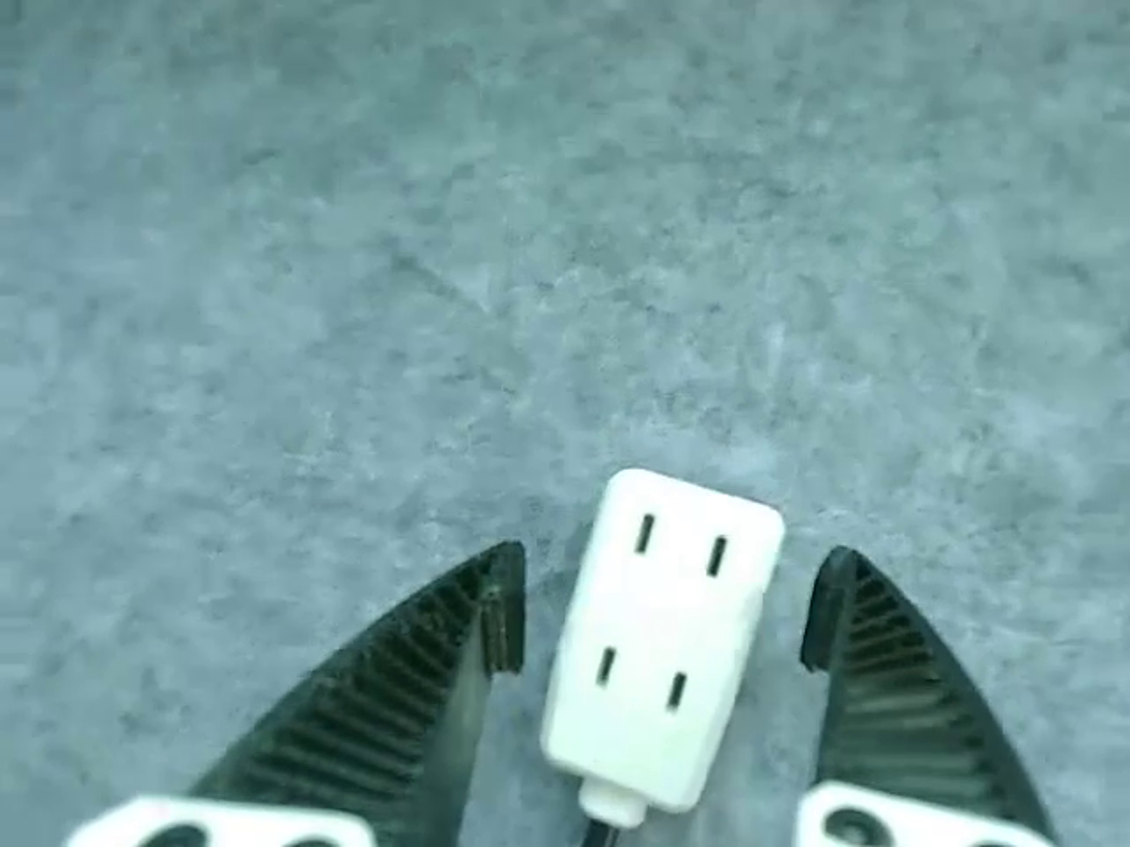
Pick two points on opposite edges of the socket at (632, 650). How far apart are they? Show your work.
Real size ≈ 2.9 cm
Edges: (563, 630), (739, 682)
Size in the image = sqrt((739 - 563)^2 + (682 - 630)^2) = 184 px
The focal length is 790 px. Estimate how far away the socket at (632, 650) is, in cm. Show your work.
Distance from the camera = focal length * real size / size in the image = 790 * 2.9 / 184 = 12.5 cm
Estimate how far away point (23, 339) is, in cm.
18.2
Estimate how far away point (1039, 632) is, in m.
0.133
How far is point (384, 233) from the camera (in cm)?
16.9
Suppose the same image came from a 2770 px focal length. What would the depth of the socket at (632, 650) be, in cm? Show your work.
Distance from the camera = focal length * real size / size in the image = 2770 * 2.9 / 184 = 43.7 cm
